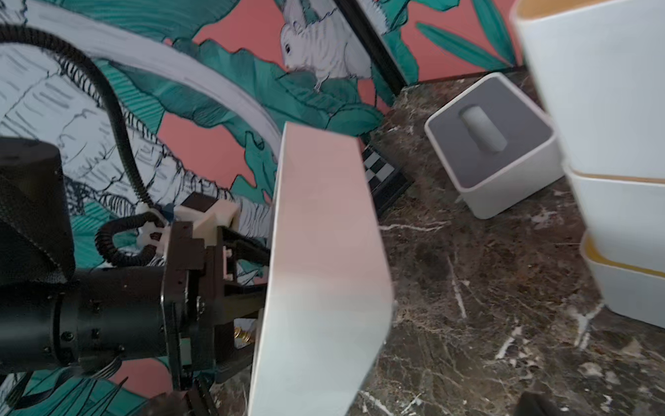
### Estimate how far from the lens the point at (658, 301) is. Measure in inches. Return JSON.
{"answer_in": 9.1}

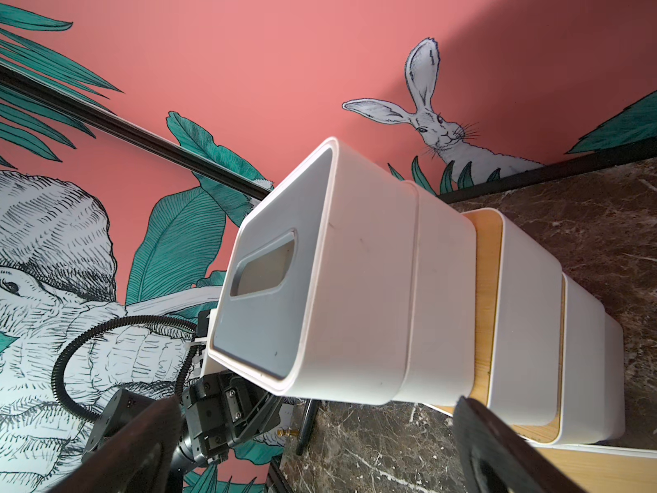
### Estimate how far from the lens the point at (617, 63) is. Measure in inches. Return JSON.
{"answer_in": 12.0}

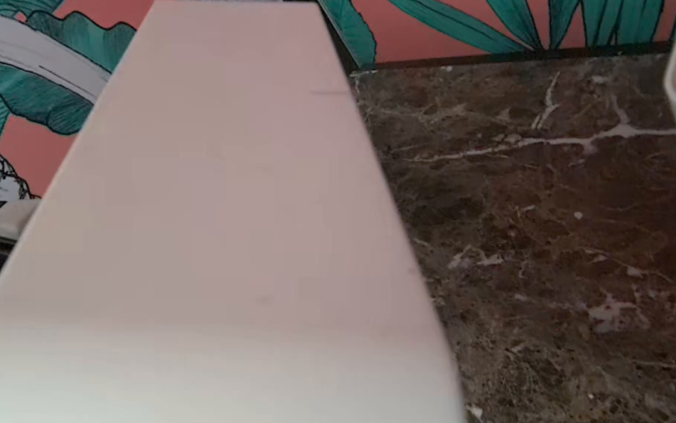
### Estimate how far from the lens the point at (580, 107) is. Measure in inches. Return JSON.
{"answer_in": 21.3}

